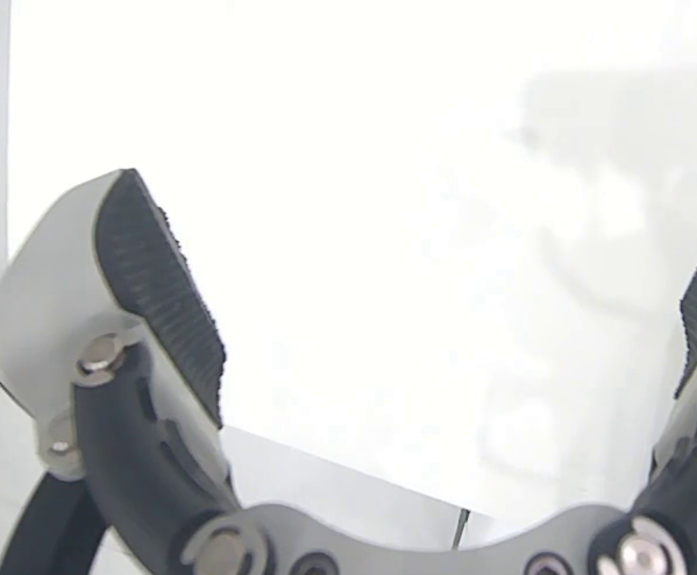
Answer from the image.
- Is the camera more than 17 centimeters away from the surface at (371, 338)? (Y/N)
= Y
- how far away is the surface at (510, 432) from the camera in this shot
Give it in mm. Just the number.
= 268
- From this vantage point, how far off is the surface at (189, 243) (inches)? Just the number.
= 11.2
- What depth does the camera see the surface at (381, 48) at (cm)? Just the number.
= 21.5
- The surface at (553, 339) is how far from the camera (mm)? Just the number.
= 241
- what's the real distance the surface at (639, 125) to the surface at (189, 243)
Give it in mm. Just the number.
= 213
